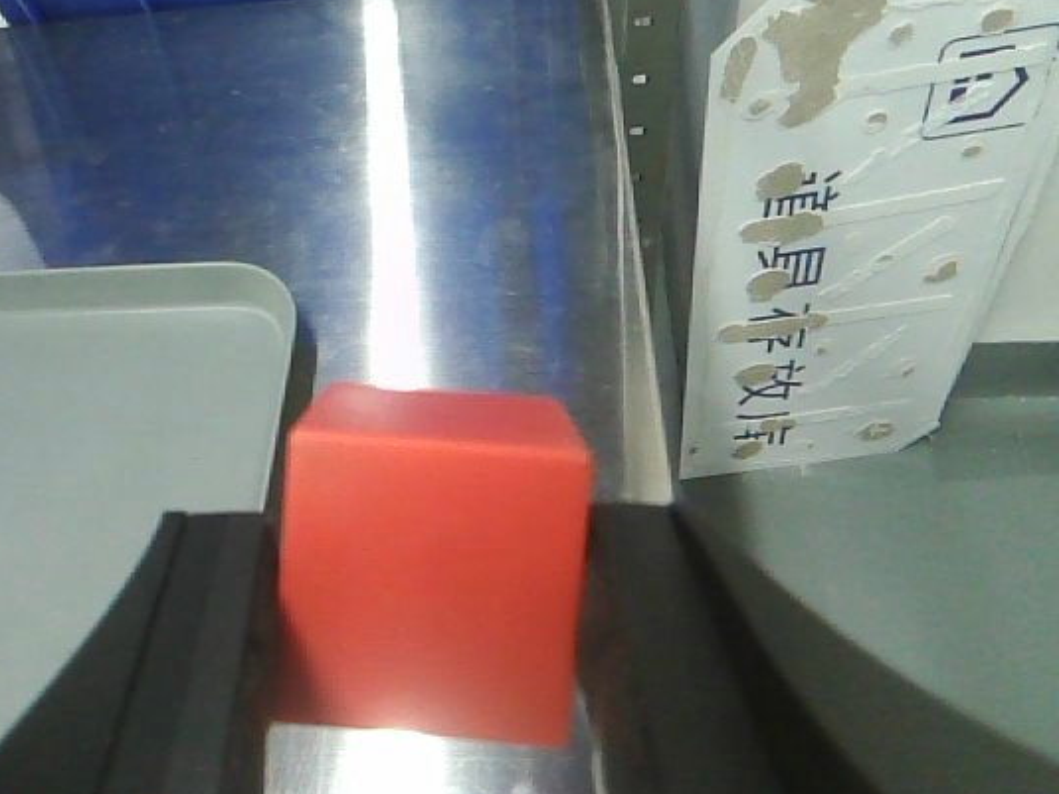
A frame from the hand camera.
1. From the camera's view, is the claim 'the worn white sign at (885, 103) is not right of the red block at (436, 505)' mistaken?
yes
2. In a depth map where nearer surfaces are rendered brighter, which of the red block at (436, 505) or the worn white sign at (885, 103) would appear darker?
the worn white sign
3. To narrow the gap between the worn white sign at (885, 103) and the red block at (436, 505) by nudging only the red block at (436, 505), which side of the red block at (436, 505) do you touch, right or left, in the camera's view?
left
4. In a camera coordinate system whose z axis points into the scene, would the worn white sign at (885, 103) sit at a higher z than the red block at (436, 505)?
yes
